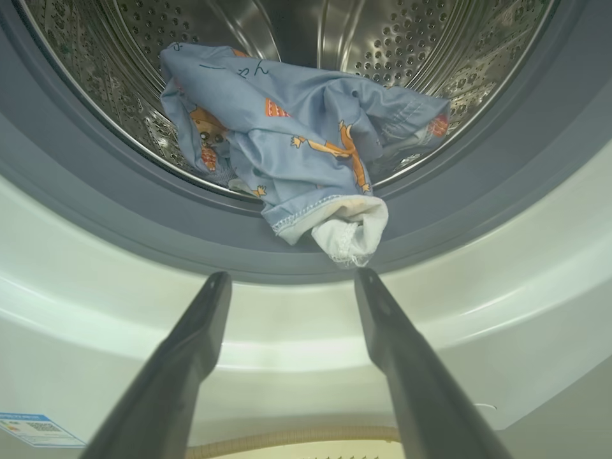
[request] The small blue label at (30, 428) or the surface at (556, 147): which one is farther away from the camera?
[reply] The small blue label at (30, 428)
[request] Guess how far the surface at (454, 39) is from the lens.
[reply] 0.388m
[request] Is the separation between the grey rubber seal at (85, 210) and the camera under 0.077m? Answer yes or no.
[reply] No
